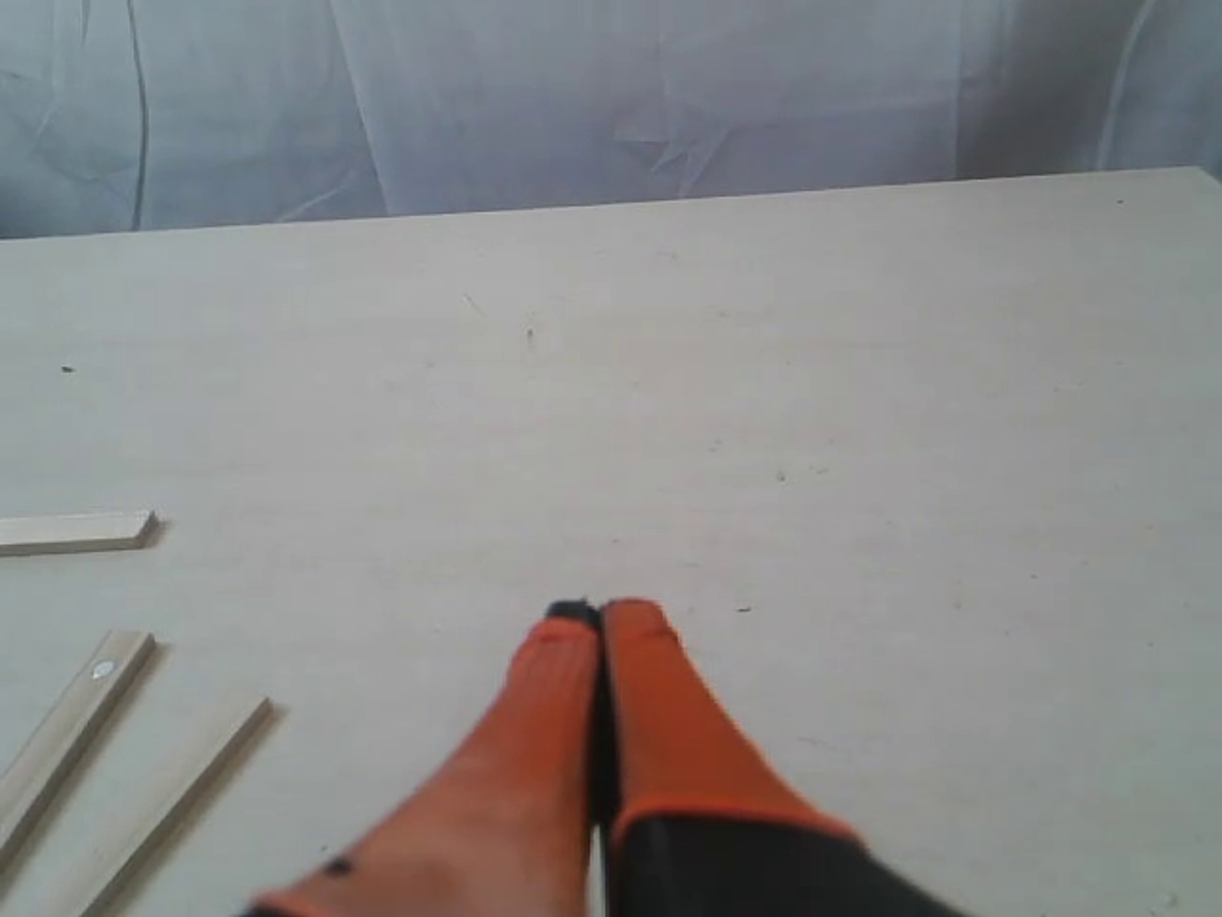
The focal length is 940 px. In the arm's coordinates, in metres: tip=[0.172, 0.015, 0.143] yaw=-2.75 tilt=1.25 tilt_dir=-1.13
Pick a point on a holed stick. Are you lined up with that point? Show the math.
Holed stick: pixel (67, 736)
Spot straight below the gripper: below the image
Offset right in the image: about -0.205 m
Offset up in the image: about 0.113 m
Image right, in the arm's axes = (cos(yaw), sin(yaw)) = (cos(-2.75), sin(-2.75)) = (-0.924, -0.382)
Image up, in the arm's axes = (-sin(yaw), cos(yaw)) = (0.382, -0.924)
Move = offset right * image right + offset up * image up = -0.205 * (-0.924, -0.382) + 0.113 * (0.382, -0.924) = (0.233, -0.026) m
Target = tip + move = (0.172, 0.015) + (0.233, -0.026) = (0.405, -0.011) m
Distance to move = sqrt(0.233^2 + (-0.026)^2) = 0.234 m
Lined up (within 0.02 m)? 0.234 >= 0.02, so no
